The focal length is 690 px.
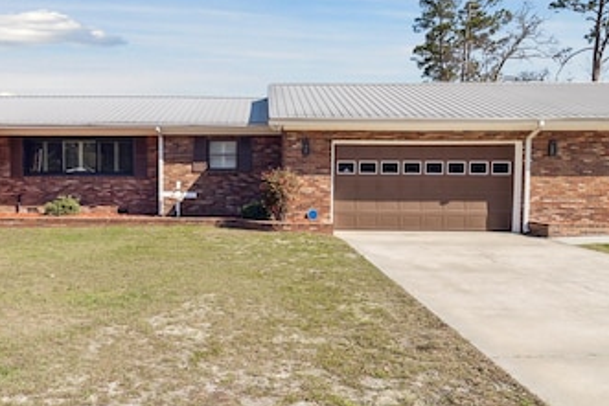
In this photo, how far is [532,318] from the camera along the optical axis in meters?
7.97

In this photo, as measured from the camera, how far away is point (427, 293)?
30.8ft

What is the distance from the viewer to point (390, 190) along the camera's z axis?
1826 centimetres

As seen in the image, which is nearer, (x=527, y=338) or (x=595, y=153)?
(x=527, y=338)

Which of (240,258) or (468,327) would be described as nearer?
(468,327)

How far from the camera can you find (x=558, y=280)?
424 inches

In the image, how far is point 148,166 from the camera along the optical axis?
19547 mm

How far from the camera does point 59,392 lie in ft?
16.1

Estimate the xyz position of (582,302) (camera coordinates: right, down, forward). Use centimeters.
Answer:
(346, 126, 902)

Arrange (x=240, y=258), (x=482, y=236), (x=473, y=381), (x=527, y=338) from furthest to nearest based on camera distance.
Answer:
(x=482, y=236) → (x=240, y=258) → (x=527, y=338) → (x=473, y=381)

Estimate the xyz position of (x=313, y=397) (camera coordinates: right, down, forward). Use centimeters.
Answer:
(6, 144, 503)

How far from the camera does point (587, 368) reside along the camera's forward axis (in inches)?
238

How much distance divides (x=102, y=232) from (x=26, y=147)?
507 cm

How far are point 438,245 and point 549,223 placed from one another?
14.8ft

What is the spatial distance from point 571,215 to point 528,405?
1438 centimetres

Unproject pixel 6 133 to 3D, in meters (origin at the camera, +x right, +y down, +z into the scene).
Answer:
(-8.49, -2.01, 18.91)

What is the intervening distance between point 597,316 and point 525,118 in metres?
10.3

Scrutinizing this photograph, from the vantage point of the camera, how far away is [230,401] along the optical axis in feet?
16.0

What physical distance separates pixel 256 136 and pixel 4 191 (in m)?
7.52

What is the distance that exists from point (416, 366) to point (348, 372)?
2.05ft

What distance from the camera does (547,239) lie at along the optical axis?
16.7 m

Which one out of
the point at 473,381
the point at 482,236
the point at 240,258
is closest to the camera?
the point at 473,381

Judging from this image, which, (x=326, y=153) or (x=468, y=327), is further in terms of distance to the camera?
(x=326, y=153)
